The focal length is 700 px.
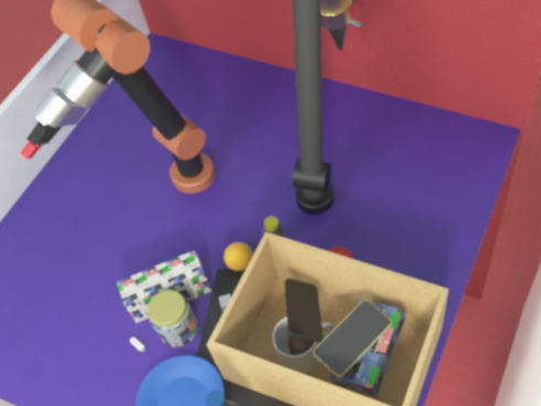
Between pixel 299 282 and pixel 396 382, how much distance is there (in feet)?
0.911

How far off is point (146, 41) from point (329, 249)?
1.875 feet

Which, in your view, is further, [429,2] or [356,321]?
[429,2]

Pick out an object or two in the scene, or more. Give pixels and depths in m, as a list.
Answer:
- plate (177, 398): 1.411 m
- phone (352, 337): 1.323 m

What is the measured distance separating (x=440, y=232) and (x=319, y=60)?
0.493 m

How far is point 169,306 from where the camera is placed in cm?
141.5

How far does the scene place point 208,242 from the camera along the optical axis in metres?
1.623

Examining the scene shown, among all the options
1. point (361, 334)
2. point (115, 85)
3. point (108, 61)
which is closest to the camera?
point (108, 61)

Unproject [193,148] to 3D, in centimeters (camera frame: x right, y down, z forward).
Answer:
(-17.4, -12.2, 160.4)

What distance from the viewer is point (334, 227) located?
1.602m

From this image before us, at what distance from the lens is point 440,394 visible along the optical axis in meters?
2.263

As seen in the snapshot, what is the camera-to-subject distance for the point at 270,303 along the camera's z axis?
150.7 centimetres

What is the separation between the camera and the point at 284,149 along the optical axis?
1.754m

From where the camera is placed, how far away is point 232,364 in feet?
4.335

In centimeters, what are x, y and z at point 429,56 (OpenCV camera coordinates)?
(37.9, -34.8, 165.1)

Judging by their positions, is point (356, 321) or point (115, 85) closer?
point (356, 321)

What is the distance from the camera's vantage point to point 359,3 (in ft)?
5.325

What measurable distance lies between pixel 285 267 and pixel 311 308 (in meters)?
0.135
